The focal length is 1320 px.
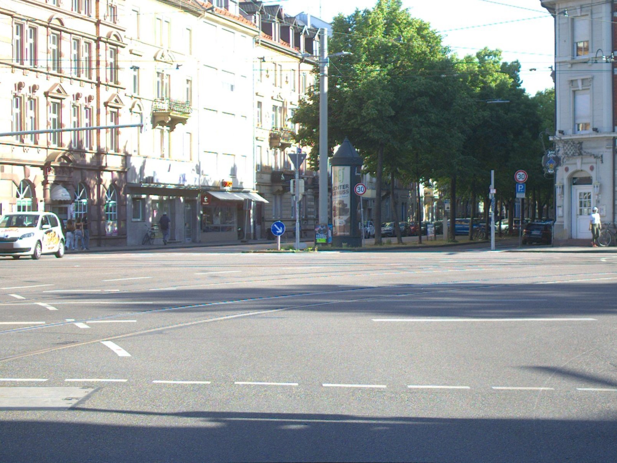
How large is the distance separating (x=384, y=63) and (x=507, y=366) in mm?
58846

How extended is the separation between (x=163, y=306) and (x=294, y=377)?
25.4 ft

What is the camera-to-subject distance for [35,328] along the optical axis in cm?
1578

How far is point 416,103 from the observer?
69.0 metres

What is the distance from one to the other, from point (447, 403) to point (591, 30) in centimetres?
5100

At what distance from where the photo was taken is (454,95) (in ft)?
227

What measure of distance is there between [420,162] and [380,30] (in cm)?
1156

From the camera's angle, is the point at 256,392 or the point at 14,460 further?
the point at 256,392

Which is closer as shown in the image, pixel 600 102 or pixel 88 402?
pixel 88 402

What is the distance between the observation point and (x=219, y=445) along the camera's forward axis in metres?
8.35

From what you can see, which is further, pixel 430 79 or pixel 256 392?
pixel 430 79

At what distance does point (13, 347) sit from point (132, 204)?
63.5m

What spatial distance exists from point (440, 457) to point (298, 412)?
178 cm

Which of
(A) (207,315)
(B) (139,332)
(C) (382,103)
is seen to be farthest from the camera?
(C) (382,103)

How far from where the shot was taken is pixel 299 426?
29.5 feet

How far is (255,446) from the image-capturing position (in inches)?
325

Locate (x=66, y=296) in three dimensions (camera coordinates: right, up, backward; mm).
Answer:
(-3908, -1044, -21420)

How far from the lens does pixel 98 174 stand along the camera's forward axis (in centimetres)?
7199

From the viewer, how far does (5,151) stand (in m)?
58.6

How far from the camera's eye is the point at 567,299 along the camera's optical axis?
20606 mm

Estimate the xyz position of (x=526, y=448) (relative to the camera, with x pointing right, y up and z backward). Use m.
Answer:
(1.38, -1.36, -8.32)

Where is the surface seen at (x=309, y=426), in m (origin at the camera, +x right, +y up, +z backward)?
(0.00, -1.31, -8.98)

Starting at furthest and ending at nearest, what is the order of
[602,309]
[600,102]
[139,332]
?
[600,102]
[602,309]
[139,332]
